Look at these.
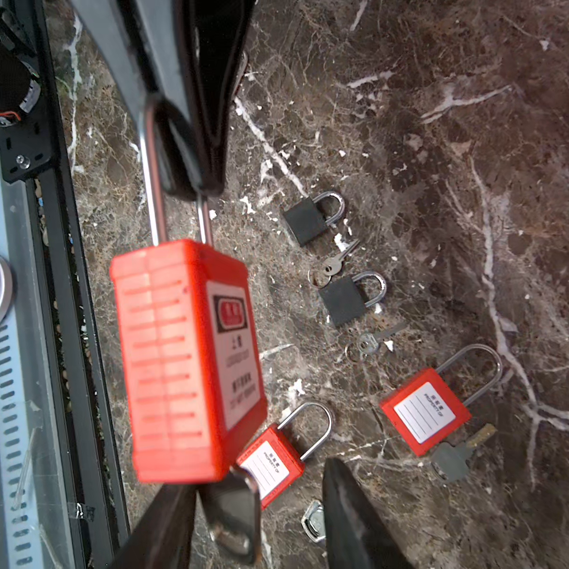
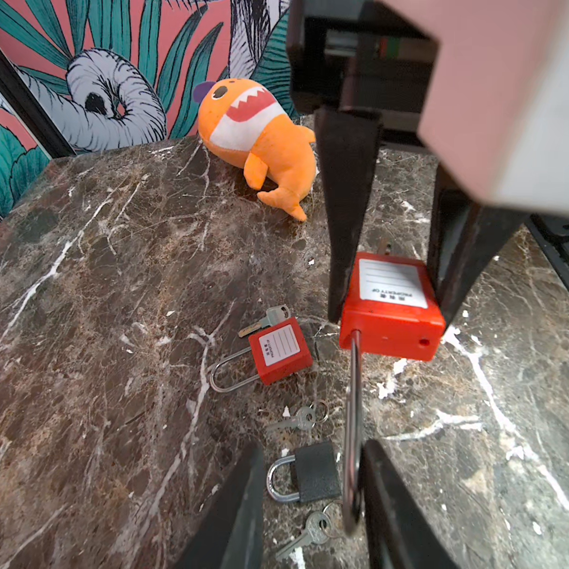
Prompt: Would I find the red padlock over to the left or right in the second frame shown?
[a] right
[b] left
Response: a

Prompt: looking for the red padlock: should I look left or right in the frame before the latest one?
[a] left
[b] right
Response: b

